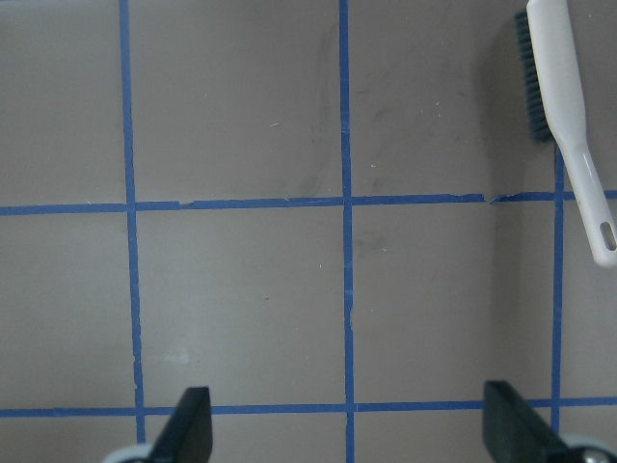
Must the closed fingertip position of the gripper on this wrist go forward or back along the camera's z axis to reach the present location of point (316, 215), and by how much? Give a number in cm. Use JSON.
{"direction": "forward", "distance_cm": 34.3}

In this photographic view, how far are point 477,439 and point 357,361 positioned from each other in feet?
0.553

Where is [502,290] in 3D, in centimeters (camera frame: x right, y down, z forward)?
(21.9, 6.5, 50.7)

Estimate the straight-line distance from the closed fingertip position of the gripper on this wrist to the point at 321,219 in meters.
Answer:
0.351

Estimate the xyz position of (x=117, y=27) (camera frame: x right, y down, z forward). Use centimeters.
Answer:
(-21.2, -22.6, 49.2)

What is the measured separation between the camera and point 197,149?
500 millimetres

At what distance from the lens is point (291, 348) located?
51.4cm

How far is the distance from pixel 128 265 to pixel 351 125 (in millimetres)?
297

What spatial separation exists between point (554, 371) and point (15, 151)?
2.173 ft

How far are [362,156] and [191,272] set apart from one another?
23.4 cm

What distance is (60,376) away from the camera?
0.519 meters

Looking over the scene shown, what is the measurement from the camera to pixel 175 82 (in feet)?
1.625

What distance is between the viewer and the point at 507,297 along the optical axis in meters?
0.508

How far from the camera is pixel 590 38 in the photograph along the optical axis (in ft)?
1.597

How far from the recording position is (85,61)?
0.495 metres

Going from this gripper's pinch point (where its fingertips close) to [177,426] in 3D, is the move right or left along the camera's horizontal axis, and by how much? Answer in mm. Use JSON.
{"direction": "left", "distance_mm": 47}

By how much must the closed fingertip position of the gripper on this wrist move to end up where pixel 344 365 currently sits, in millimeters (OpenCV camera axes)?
(28, 94, 354)

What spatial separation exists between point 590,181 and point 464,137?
132mm

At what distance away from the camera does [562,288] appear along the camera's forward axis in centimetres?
50.6

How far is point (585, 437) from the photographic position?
1.699 feet

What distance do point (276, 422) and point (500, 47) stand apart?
491 millimetres

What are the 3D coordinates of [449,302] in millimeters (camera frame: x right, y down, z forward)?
(159, 79, 509)
